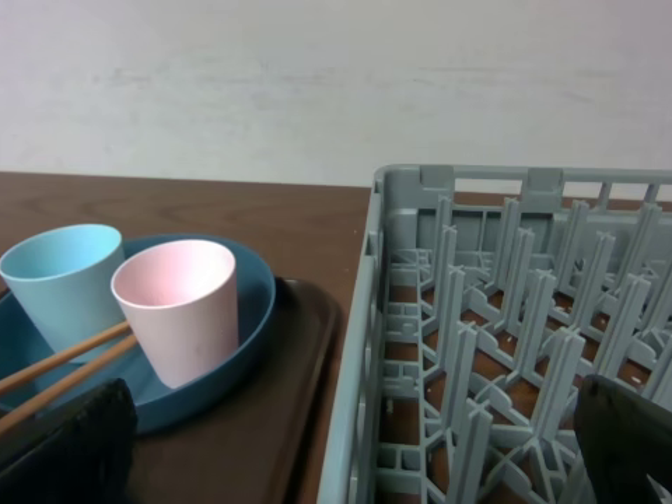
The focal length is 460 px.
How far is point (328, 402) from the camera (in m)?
0.301
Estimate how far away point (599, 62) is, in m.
0.481
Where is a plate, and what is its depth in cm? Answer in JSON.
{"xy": [7, 345], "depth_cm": 30.9}
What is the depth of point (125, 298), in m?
0.271
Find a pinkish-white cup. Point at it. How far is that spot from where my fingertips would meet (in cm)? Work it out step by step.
Where the fingertips would meet: pixel (343, 417), depth ≈ 9.5 cm
Pinkish-white cup: pixel (175, 280), depth ≈ 31.2 cm
Ahead = object depth - fingertip depth = 31.2 - 9.5 = 21.7 cm
Right of the fingertips ≈ -11.6 cm
Down from the fingertips ≈ -1.4 cm
Distance = √(ahead² + right² + down²) = √(21.7² + (-11.6)² + (-1.4)²) = 24.6 cm
